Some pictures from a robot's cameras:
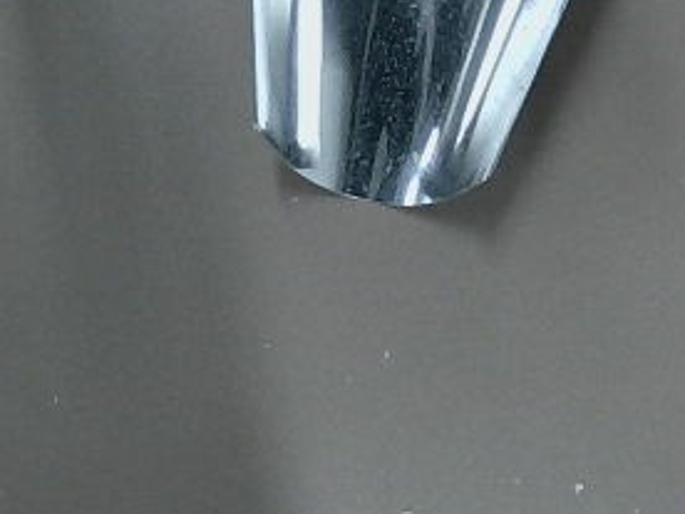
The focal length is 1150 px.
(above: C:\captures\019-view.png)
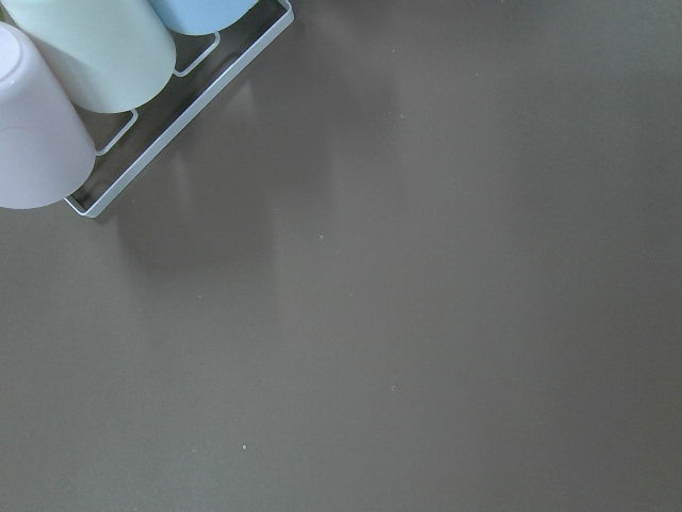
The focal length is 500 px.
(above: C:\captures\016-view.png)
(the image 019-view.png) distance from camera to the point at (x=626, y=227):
34.0 centimetres.
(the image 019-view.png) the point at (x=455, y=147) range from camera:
32.7 centimetres.
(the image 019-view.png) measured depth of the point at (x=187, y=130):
34.8 centimetres.
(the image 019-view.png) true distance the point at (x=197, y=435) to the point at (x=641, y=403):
13.4 centimetres.
